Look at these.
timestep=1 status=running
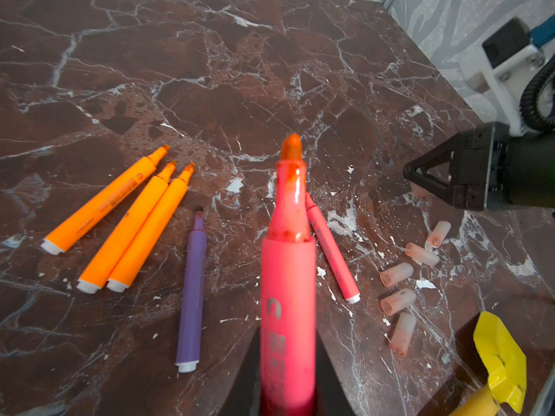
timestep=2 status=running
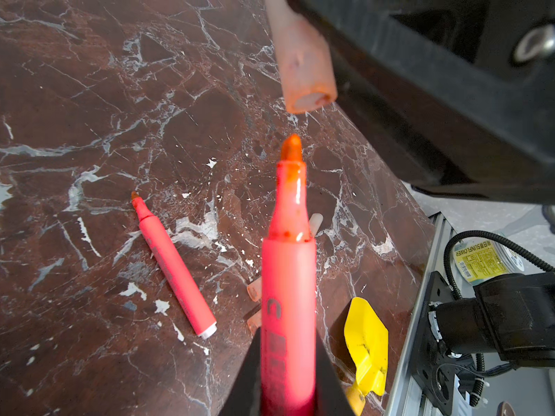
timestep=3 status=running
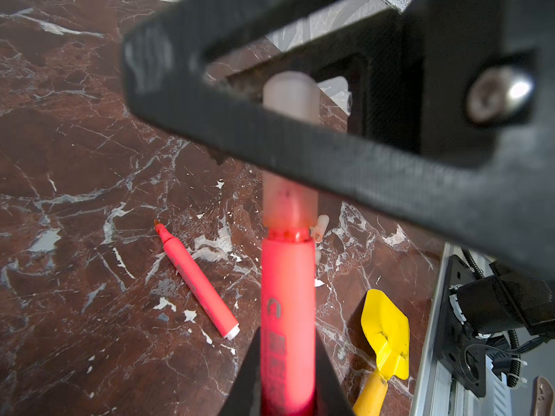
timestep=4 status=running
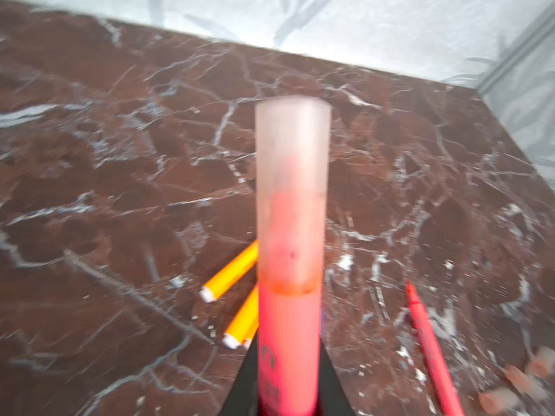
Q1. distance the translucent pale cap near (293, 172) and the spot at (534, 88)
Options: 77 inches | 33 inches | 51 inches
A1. 33 inches

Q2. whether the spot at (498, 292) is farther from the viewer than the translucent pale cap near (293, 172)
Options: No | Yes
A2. Yes

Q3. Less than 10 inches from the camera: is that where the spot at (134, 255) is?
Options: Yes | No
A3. Yes

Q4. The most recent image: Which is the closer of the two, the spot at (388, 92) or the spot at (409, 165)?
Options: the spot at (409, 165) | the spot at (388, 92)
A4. the spot at (409, 165)

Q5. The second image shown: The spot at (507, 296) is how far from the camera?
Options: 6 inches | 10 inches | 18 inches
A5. 10 inches

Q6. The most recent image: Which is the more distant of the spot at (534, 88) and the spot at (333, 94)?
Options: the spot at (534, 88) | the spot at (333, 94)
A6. the spot at (534, 88)

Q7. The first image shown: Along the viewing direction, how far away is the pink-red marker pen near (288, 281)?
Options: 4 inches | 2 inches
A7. 2 inches

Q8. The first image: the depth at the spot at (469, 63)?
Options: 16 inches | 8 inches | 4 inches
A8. 8 inches

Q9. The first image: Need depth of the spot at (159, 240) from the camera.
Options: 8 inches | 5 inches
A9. 8 inches

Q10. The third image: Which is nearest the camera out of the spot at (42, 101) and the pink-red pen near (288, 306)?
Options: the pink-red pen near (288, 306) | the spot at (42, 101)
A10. the pink-red pen near (288, 306)

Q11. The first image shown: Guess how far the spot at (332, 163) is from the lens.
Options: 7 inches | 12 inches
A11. 12 inches

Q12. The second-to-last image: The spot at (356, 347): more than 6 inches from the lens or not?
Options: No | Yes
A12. Yes

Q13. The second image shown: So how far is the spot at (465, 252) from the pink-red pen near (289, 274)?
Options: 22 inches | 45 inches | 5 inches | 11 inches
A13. 22 inches

